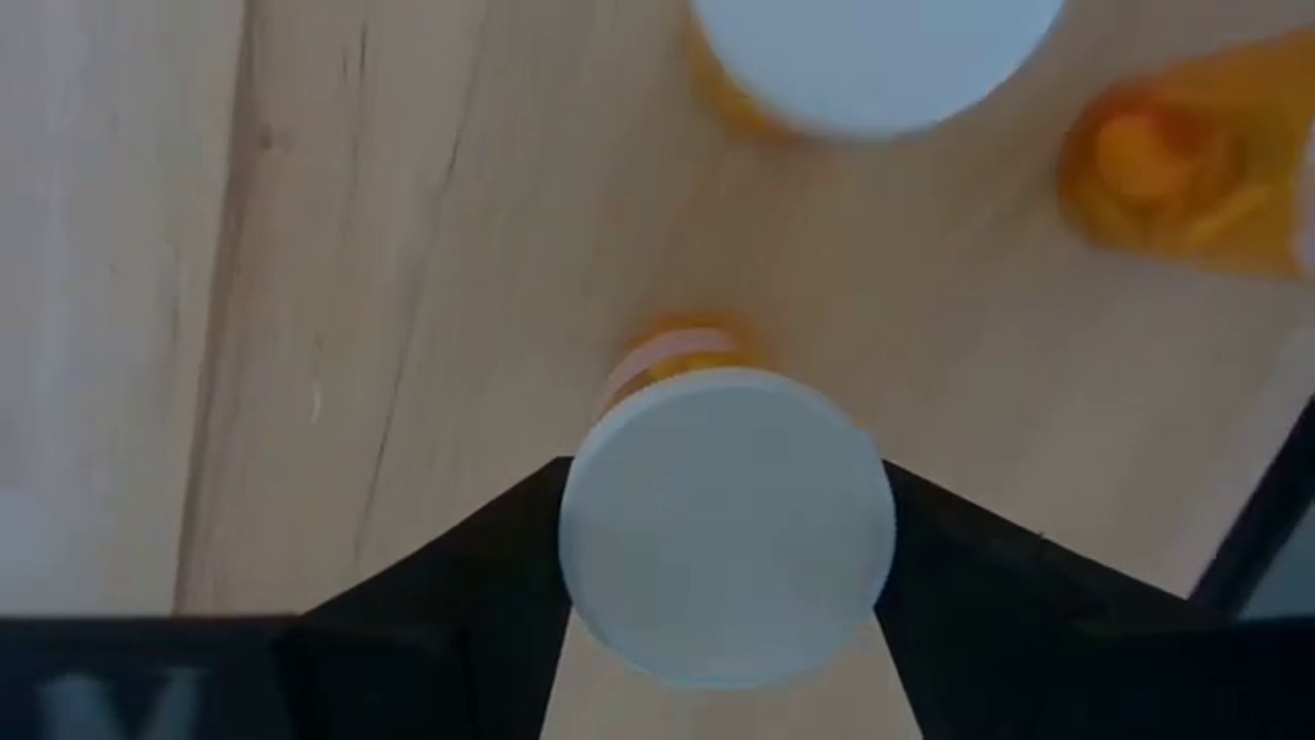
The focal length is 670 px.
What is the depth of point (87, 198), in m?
0.186
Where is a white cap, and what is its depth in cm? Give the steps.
Position in the image: (728, 506)
Edge pixels: (561, 528), (894, 528)
Size in the image = 894 - 561 = 333 px
True size ~ 4.4 cm
Distance = focal length * true size / size in the image = 670 * 4.4 / 333 = 8.9 cm
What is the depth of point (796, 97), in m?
0.079
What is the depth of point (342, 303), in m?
0.196
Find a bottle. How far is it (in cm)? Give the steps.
Position in the image: (1188, 146)
Edge pixels: (1186, 64), (1186, 262)
Size in the image = 262 - 64 = 198 px
True size ~ 3.9 cm
Distance = focal length * true size / size in the image = 670 * 3.9 / 198 = 13.2 cm
